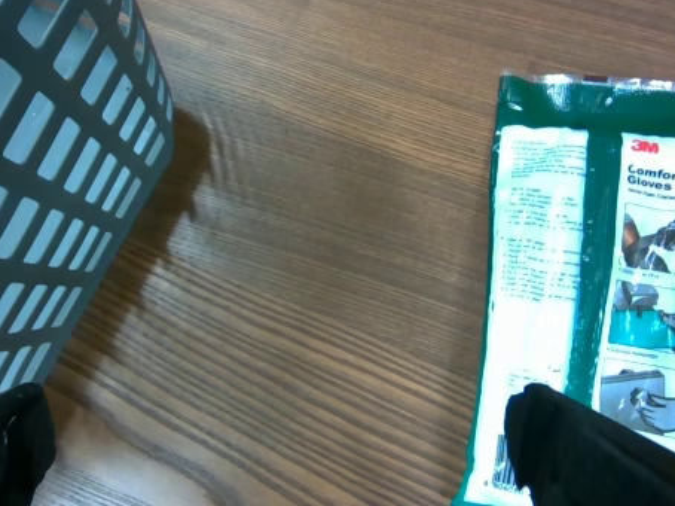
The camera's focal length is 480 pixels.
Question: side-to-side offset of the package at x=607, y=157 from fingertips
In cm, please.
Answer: right 20cm

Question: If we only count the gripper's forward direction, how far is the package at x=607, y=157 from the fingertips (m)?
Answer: approx. 0.22m

